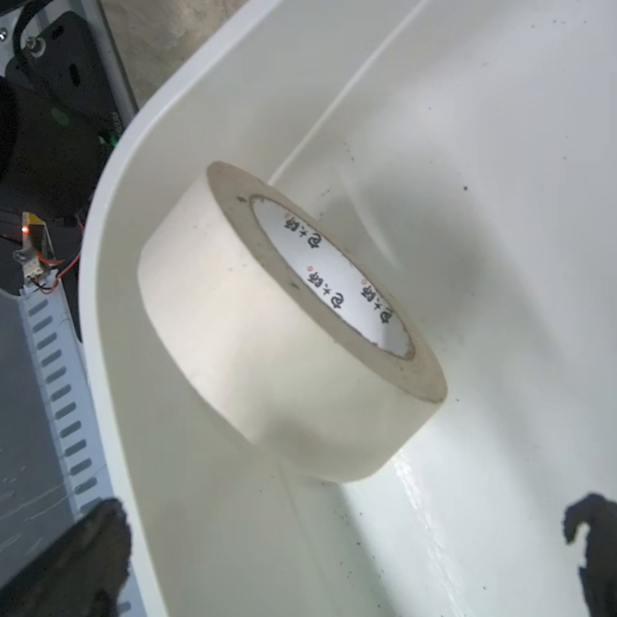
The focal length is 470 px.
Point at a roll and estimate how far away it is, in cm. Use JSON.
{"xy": [288, 336], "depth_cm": 12.5}
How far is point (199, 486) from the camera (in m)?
0.187
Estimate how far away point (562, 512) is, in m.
0.197
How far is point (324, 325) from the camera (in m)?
0.128
